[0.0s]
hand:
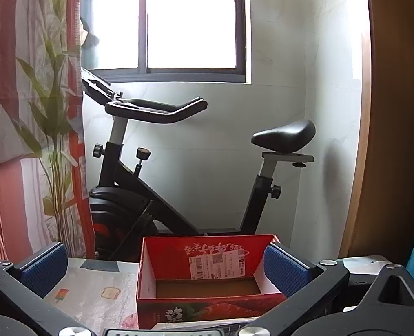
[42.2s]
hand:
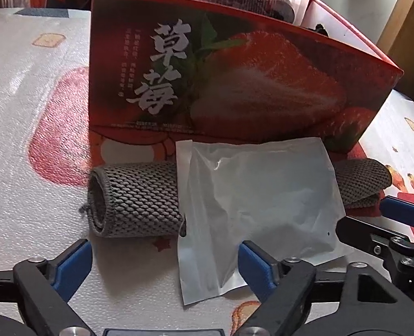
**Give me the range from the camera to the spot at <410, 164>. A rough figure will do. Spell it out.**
three hundred ninety-six millimetres

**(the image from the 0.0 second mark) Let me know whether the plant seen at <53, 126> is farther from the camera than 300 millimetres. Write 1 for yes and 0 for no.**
1

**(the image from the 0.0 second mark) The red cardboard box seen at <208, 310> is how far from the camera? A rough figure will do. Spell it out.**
four hundred sixty-four millimetres

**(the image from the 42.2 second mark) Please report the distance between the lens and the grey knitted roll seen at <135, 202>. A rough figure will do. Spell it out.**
one hundred seventy-seven millimetres

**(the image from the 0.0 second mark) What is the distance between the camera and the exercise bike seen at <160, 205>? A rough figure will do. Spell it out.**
one thousand one hundred forty-nine millimetres

